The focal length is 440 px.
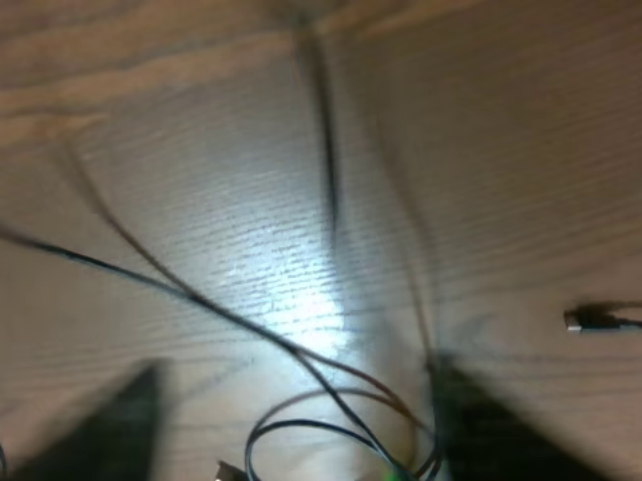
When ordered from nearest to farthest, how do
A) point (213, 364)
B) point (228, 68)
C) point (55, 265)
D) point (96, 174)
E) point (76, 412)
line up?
point (228, 68), point (96, 174), point (55, 265), point (213, 364), point (76, 412)

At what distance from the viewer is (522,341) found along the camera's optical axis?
0.29m

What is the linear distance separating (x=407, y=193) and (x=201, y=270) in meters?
0.14

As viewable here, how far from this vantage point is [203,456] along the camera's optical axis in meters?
0.35

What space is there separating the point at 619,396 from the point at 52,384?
409 mm

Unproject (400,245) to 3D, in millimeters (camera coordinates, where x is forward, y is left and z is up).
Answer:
(264, -47, -3)

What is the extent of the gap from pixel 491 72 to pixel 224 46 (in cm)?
13.6

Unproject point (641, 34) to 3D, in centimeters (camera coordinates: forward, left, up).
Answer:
(21.6, -15.1, 9.8)

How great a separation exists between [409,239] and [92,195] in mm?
192

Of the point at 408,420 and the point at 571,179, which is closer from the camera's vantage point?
the point at 571,179

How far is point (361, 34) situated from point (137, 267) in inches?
7.56

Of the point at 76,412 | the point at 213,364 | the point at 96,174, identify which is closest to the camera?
the point at 96,174

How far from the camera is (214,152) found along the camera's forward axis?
24.1 cm

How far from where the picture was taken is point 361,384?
0.31 m

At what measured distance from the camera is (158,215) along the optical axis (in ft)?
0.84

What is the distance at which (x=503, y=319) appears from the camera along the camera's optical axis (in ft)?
0.94

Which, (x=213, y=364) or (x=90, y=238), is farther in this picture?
(x=213, y=364)

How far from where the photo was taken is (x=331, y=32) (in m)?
0.21

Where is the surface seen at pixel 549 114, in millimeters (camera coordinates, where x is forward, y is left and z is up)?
(232, -117, 65)

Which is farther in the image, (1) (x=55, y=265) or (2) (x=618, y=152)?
(1) (x=55, y=265)

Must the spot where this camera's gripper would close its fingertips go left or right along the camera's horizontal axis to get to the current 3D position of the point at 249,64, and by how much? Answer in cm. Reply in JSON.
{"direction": "left", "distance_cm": 2.9}

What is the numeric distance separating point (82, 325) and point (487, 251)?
0.27 metres

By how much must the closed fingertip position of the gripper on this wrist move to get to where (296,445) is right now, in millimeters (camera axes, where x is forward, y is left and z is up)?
(243, 12, -126)

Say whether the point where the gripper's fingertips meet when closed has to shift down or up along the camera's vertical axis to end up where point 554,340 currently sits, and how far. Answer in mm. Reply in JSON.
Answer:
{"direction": "down", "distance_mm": 30}

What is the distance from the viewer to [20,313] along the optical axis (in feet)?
0.95

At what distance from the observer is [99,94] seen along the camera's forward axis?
0.23m

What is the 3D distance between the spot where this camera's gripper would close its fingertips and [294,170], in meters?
0.17
